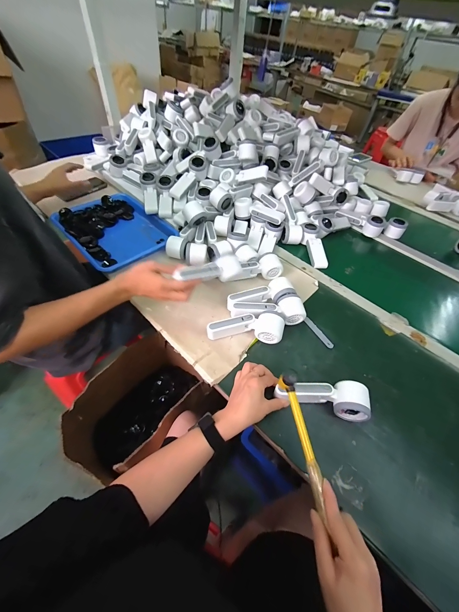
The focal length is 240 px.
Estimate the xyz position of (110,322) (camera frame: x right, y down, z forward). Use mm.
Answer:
(-335, 46, 681)

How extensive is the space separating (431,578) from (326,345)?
35.7 centimetres

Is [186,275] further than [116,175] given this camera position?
No

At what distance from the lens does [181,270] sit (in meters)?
0.478

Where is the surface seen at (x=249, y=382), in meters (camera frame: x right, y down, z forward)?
(0.036, 0.136, 0.428)

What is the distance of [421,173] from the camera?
119.4cm

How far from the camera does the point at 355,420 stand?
440 millimetres

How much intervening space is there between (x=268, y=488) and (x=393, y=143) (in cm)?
186.9

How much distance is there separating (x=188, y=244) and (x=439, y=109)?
1.492 m

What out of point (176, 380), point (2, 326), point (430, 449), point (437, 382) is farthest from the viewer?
point (176, 380)

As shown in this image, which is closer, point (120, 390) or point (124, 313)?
point (124, 313)

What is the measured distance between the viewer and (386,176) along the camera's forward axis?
125.8 cm

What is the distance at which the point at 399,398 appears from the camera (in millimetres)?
485

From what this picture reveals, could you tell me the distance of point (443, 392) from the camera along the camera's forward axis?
1.646ft

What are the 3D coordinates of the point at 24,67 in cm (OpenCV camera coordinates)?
(-131.5, -153.3, 155.5)

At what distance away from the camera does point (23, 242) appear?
1.266 feet

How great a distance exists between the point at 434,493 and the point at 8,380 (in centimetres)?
155.3

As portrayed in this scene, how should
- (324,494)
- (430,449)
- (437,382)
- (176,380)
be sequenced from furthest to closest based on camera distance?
1. (176,380)
2. (437,382)
3. (430,449)
4. (324,494)

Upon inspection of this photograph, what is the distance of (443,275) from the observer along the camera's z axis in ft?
2.535

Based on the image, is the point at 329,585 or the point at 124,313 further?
the point at 124,313

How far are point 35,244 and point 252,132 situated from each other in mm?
824

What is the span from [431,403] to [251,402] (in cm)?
38.1

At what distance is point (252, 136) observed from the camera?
0.899 metres
